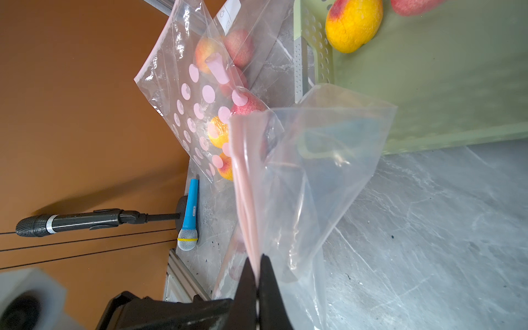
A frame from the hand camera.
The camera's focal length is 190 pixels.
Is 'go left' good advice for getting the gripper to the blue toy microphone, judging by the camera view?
yes
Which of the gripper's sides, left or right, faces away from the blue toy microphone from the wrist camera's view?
right
